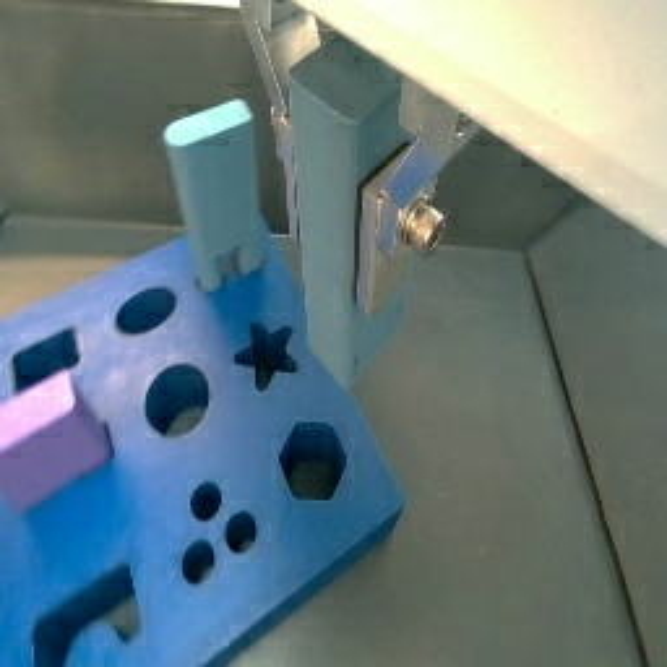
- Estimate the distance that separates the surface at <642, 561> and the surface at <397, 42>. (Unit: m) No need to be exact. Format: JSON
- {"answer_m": 0.32}
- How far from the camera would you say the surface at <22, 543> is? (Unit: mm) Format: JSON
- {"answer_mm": 229}
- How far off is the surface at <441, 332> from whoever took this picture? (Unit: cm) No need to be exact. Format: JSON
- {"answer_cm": 37}
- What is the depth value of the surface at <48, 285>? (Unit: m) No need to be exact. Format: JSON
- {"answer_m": 0.37}
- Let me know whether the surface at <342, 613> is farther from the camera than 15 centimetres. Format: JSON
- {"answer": true}
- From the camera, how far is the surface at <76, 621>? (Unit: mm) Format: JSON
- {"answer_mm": 235}
